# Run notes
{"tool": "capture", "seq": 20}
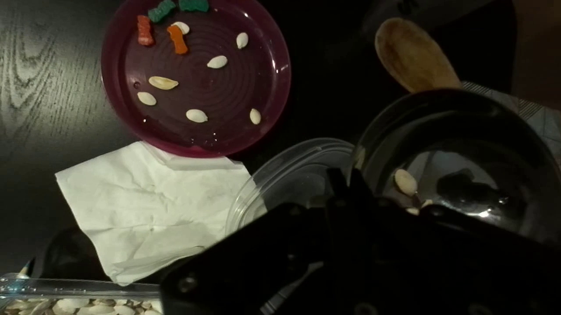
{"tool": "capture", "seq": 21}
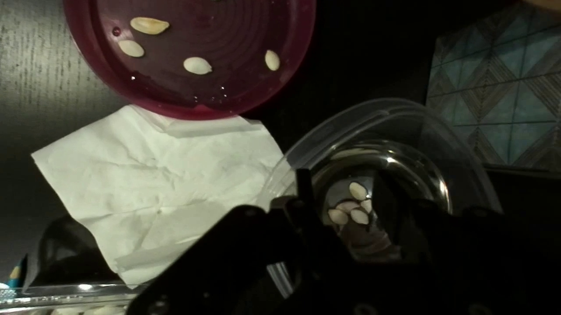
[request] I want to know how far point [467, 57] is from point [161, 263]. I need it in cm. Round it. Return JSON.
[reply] {"value_cm": 29}
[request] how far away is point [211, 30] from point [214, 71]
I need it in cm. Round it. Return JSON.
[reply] {"value_cm": 3}
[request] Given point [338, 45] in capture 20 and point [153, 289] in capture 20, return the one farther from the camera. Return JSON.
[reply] {"value": "point [338, 45] in capture 20"}
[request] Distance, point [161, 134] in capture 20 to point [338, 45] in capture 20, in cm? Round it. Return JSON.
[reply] {"value_cm": 23}
